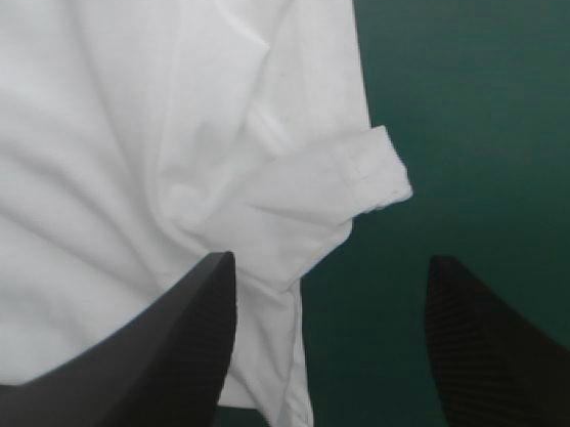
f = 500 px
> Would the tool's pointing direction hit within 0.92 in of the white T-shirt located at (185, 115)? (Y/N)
N
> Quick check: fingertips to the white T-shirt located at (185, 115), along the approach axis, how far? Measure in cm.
About 7.8 cm
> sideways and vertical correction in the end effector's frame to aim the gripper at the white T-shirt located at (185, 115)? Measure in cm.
Left 5.4 cm / up 2.2 cm
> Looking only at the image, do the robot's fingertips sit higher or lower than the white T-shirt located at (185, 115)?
Lower
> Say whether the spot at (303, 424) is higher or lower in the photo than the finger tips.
Lower
